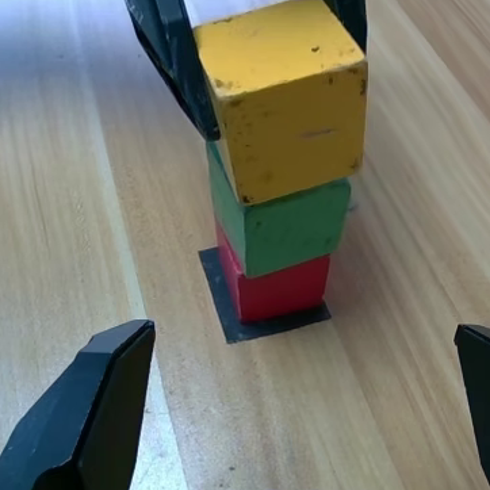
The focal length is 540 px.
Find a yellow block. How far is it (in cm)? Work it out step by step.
Pixel: (284, 65)
Edge pixels: (218, 117), (365, 75)
Apparent size = √((365 − 218)² + (117 − 75)²) = 153 px
Real size ≈ 4.0 cm
Depth = focal length × real size / apparent size = 540 × 4.0 / 153 = 14.1 cm
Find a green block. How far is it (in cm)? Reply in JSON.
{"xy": [275, 234], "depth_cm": 18.7}
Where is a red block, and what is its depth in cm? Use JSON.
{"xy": [293, 288], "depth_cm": 22.6}
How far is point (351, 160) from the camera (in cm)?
15.8
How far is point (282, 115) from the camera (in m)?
0.139
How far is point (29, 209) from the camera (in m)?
0.274
